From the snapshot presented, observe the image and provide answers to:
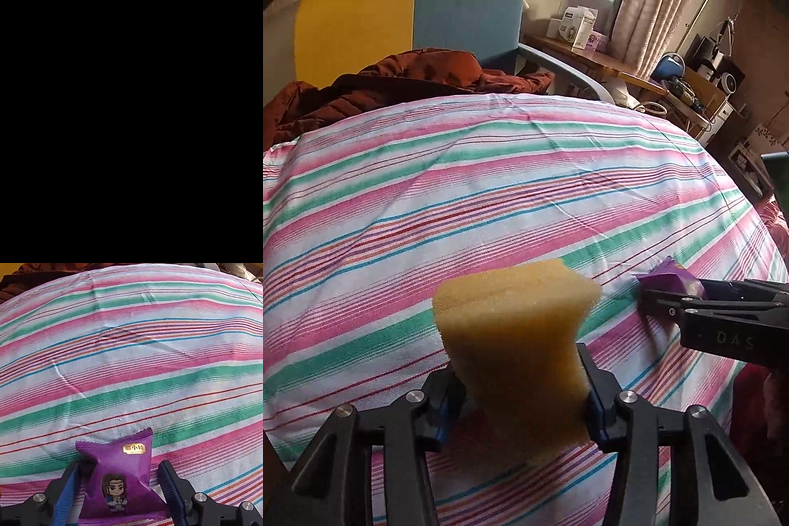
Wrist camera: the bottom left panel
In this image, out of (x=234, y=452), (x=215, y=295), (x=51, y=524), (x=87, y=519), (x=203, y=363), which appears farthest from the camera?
(x=215, y=295)

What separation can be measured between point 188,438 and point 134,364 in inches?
3.25

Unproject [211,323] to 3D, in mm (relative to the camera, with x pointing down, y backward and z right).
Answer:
(-93, -185, 101)

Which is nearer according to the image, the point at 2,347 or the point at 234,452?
the point at 234,452

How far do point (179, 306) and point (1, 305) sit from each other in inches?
13.48

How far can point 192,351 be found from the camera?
0.164 metres

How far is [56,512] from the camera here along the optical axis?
0.191 ft

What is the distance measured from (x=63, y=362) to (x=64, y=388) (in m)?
0.032

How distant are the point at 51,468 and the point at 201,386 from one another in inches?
5.83

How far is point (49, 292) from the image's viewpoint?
0.234 m

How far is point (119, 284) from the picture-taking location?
0.226 m

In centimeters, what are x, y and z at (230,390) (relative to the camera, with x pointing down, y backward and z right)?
(-0.8, -14.4, 9.5)

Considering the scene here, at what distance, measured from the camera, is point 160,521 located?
0.097 metres

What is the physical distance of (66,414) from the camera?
0.136 m

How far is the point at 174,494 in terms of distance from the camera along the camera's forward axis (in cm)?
7.6

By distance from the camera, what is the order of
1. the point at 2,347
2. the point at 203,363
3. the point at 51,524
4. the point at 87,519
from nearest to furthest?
the point at 51,524
the point at 87,519
the point at 203,363
the point at 2,347

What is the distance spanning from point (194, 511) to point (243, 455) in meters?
0.087

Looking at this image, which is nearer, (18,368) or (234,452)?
(234,452)

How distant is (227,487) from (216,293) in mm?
285

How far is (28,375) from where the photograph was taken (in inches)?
6.20

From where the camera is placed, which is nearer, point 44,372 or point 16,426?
point 16,426

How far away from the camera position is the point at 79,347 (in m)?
0.170

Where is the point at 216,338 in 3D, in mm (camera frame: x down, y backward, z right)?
(-68, -173, 100)
